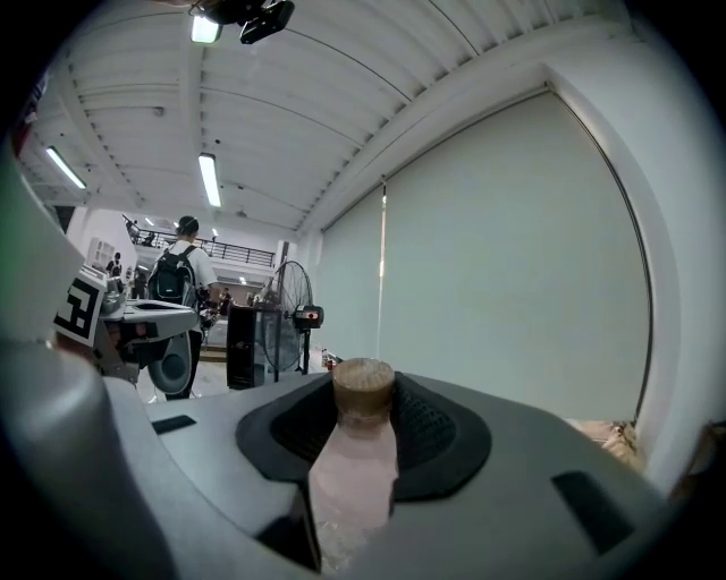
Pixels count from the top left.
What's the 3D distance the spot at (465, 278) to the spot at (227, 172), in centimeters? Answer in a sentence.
distance from the spot at (465, 278) to the spot at (227, 172) is roughly 328.0 centimeters
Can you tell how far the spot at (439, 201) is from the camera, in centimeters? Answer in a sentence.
The camera sees the spot at (439, 201) at a depth of 115.2 centimeters.
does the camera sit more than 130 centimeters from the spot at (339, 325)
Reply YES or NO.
YES
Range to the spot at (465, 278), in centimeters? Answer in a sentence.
Relative to the camera, the spot at (465, 278) sits at a depth of 95.0 centimeters.
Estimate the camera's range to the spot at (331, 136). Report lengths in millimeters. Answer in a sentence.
From the lens, the spot at (331, 136) is about 1494 millimeters away.
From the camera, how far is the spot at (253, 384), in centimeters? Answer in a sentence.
The camera is separated from the spot at (253, 384) by 167.1 centimeters.
